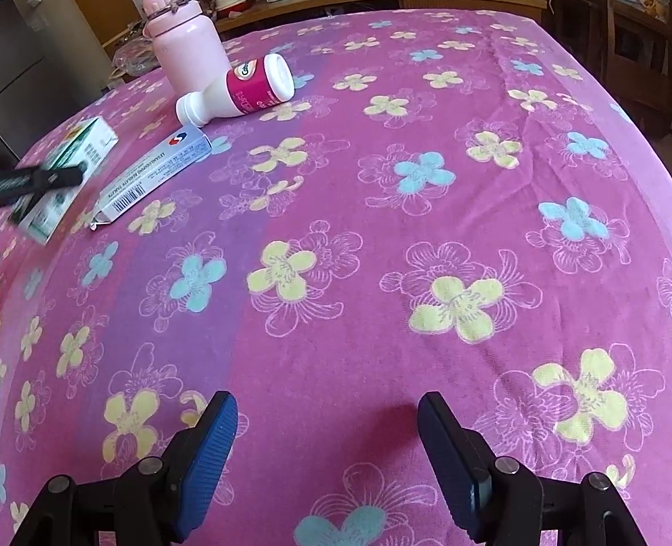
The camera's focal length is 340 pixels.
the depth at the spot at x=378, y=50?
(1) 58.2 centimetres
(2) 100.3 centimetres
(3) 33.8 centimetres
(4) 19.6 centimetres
(3) 33.8 centimetres
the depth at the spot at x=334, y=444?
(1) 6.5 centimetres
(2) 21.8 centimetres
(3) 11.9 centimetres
(3) 11.9 centimetres
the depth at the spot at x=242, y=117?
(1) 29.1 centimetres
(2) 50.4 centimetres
(1) 29.1 centimetres
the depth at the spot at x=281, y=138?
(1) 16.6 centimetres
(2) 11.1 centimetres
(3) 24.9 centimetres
(3) 24.9 centimetres
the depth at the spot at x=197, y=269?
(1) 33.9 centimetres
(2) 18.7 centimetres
(2) 18.7 centimetres
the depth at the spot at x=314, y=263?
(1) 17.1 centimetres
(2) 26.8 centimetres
(1) 17.1 centimetres
